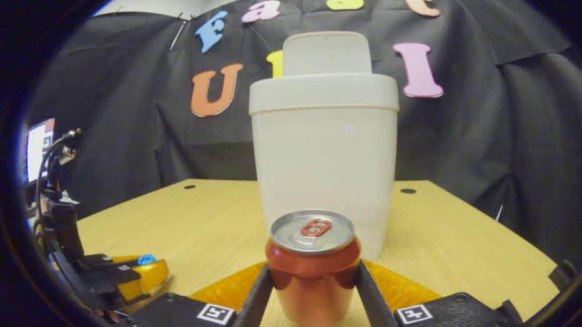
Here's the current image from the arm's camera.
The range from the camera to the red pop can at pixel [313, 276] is 94 mm.
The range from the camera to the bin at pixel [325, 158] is 240 mm.
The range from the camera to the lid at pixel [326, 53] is 381 mm.
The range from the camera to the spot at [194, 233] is 388 mm.
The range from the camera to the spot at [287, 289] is 105 mm.
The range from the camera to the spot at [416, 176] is 691 mm.
